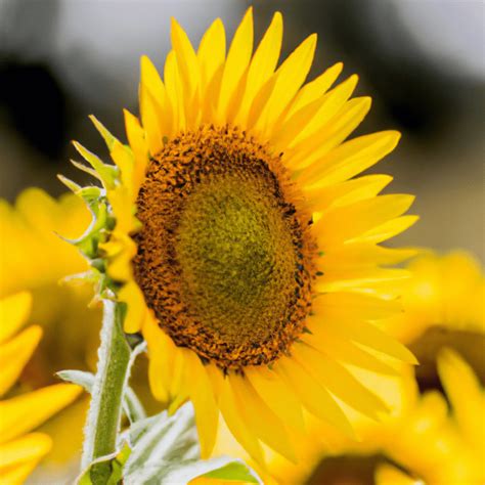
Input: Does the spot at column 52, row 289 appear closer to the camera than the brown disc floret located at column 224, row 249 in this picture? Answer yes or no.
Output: No.
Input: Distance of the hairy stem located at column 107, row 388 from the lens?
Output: I'd say 45.0cm.
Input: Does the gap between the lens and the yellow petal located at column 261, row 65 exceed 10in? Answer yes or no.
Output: Yes.
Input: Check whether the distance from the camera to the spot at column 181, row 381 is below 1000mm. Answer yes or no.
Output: Yes.
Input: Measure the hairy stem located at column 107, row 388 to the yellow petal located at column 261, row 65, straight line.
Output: Close to 15.2cm.
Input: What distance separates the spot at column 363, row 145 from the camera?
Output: 52.0cm, roughly.
